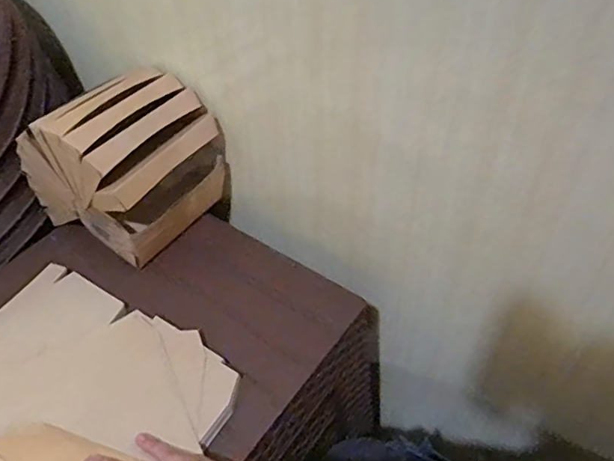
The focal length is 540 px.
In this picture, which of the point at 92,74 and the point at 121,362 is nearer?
the point at 121,362

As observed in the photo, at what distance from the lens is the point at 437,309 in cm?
71.1

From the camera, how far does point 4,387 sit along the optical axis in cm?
60.0

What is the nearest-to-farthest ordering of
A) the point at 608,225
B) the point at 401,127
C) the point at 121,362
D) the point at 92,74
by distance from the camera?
the point at 608,225 < the point at 401,127 < the point at 121,362 < the point at 92,74

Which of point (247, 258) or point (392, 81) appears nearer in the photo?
point (392, 81)

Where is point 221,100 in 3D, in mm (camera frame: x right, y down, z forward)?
(-114, -174, 706)

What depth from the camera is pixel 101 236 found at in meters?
0.730

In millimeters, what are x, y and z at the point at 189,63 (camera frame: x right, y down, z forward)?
(-155, -221, 695)

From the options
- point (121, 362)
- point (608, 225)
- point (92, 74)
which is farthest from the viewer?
point (92, 74)

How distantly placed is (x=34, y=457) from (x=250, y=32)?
49.6 cm

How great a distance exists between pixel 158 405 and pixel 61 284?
23.4cm

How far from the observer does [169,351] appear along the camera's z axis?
2.043 ft

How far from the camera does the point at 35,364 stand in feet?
2.034

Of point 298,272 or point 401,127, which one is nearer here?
point 401,127

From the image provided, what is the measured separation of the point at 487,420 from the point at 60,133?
0.704 metres

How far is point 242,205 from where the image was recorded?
820 millimetres

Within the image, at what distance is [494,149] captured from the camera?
505mm

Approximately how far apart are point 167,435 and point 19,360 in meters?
0.212

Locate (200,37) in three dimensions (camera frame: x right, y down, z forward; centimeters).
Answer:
(-13.3, -23.9, 65.2)

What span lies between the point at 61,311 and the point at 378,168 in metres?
0.428

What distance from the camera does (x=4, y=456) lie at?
1.754 ft

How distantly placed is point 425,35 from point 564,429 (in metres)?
0.553

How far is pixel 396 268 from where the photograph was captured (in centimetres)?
70.4
